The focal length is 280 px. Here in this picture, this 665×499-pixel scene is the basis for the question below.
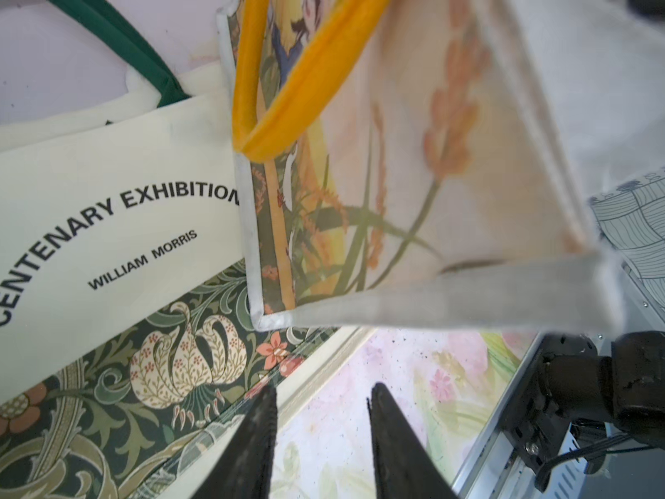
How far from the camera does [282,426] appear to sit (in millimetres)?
242

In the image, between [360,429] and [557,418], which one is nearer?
[360,429]

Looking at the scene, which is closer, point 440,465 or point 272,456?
point 272,456

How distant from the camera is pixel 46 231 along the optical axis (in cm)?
19.5

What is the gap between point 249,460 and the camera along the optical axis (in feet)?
0.215

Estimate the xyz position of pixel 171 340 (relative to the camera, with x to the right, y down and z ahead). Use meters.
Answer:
(-0.121, 0.064, 0.207)

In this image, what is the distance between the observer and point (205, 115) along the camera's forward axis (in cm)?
26.6

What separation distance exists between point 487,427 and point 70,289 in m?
0.412

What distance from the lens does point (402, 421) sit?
3.05 inches

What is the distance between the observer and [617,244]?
511 millimetres

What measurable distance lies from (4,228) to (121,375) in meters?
0.124

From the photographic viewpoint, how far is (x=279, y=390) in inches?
9.76

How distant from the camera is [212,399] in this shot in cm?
20.4

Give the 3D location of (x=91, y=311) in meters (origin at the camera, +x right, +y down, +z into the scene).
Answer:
(-0.173, 0.041, 0.196)

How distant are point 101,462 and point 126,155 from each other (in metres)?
0.208

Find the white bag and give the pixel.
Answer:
(427, 173)

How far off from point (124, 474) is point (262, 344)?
109 millimetres

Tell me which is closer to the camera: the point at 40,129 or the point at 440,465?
the point at 40,129
